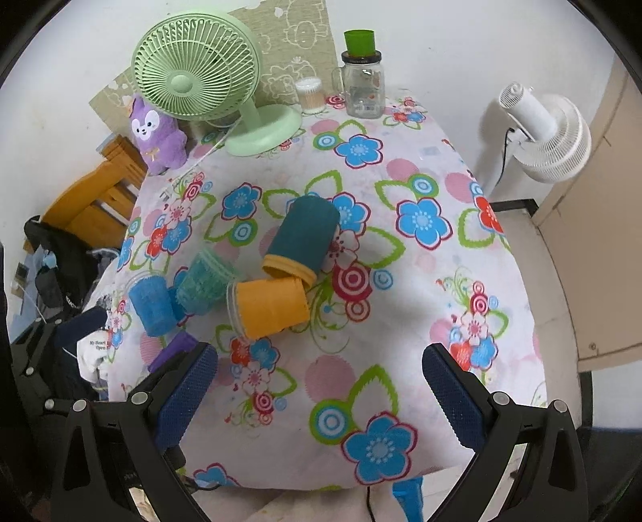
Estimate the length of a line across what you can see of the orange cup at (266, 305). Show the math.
True size ≈ 5.9 cm
Opposite edges: (261, 279), (273, 333)
Size in the image = √((273 − 261)² + (333 − 279)²) = 55 px
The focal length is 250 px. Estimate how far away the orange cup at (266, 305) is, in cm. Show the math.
Depth = focal length × true size / size in the image = 250 × 5.9 / 55 = 26.8 cm
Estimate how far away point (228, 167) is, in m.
0.437
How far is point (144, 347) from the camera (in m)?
0.326
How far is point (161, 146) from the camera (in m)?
0.420
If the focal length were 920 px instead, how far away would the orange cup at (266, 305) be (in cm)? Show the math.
Depth = focal length × true size / size in the image = 920 × 5.9 / 55 = 98.7 cm
